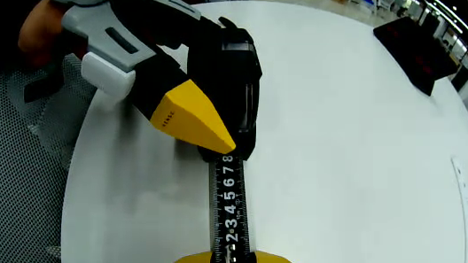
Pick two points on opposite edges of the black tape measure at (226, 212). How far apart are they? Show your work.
Physical size ≈ 2.3 cm
Endpoints: (212, 214), (246, 211)
Size in the image = √((246 - 212)² + (214 - 211)²) = 34 px
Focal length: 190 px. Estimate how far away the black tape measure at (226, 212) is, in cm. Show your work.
Depth = focal length × physical size / size in the image = 190 × 2.3 / 34 = 12.9 cm
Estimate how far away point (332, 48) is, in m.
0.231
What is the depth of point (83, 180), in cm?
14.9
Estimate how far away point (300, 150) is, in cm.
16.0
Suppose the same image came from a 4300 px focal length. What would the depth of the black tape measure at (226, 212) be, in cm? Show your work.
Depth = focal length × physical size / size in the image = 4300 × 2.3 / 34 = 290.9 cm
